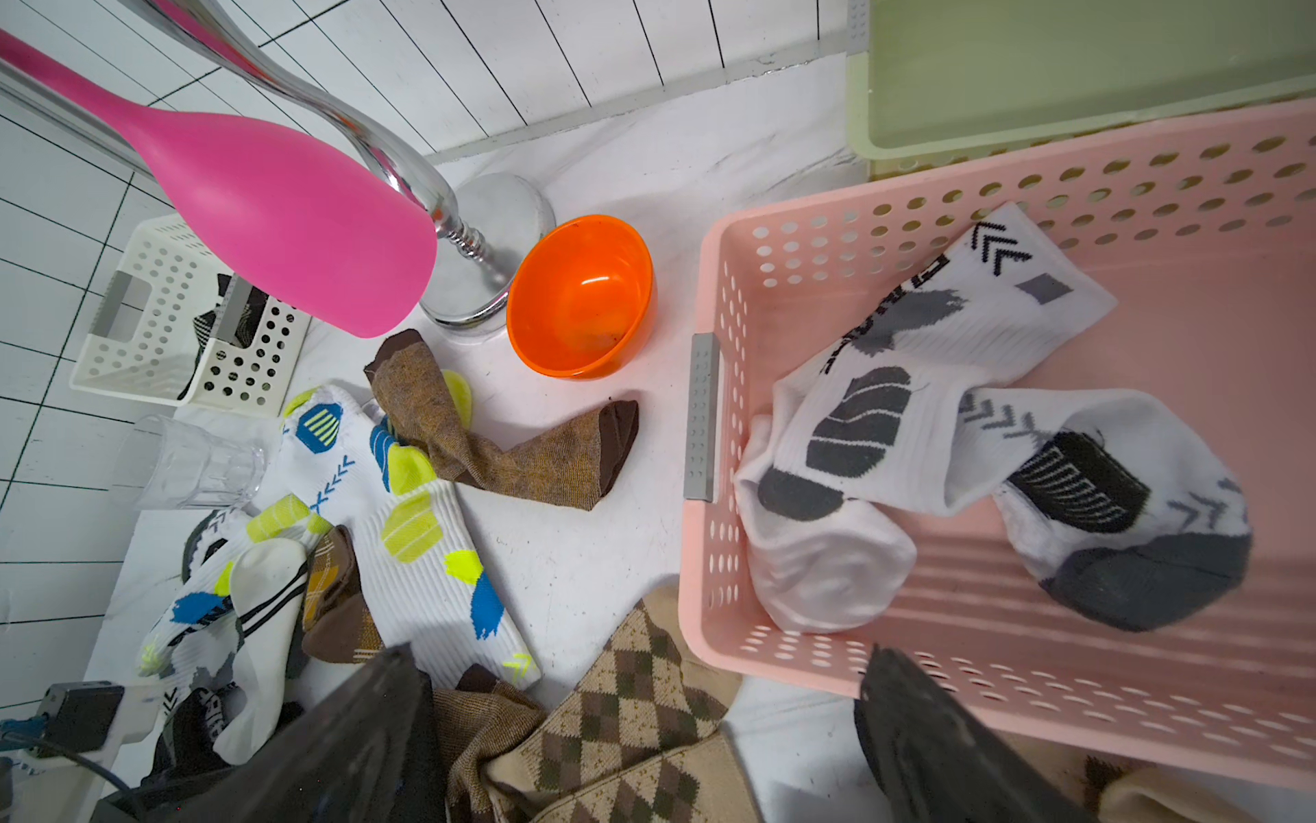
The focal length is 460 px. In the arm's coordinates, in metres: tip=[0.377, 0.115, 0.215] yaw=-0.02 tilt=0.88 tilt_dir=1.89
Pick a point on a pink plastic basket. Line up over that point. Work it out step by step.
Pink plastic basket: pixel (783, 236)
Where the gripper would land: (756, 627)
Offset right in the image ≈ 0.034 m
Offset up in the image ≈ 0.189 m
Image right, in the arm's axes = (cos(yaw), sin(yaw)) = (cos(-0.02), sin(-0.02)) = (1.000, -0.020)
Image up, in the arm's axes = (-sin(yaw), cos(yaw)) = (0.020, 1.000)
Move = offset right · image right + offset up · image up = 0.034 · (1.000, -0.020) + 0.189 · (0.020, 1.000) = (0.038, 0.188) m
Target = tip + move = (0.377, 0.115) + (0.038, 0.188) = (0.415, 0.303) m
Distance to move = √(0.038² + 0.188²) = 0.192 m
Lined up before the move (within 0.02 m)? 0.192 ≥ 0.02, so no
